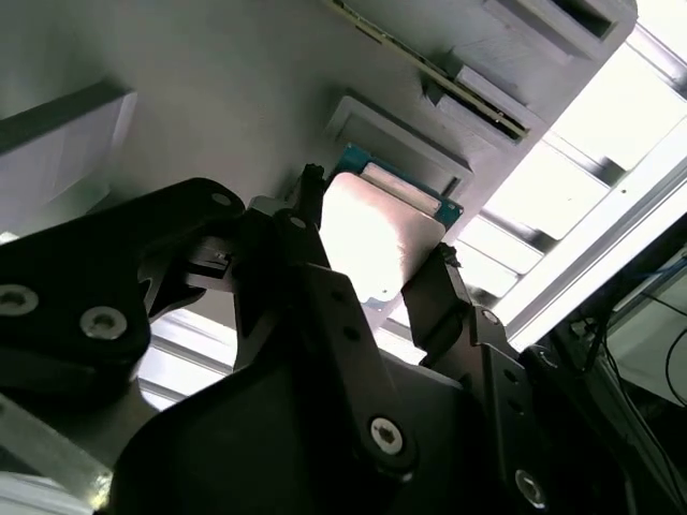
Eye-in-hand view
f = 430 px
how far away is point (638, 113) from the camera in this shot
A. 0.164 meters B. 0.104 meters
A.
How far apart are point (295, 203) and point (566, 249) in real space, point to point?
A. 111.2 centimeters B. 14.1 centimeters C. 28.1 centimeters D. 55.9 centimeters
B.
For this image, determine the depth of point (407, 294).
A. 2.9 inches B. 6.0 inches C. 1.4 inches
B.
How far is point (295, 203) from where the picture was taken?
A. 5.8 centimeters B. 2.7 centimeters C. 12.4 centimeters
C.
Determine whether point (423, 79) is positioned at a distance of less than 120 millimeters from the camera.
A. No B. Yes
A.
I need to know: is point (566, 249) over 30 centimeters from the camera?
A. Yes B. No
B.
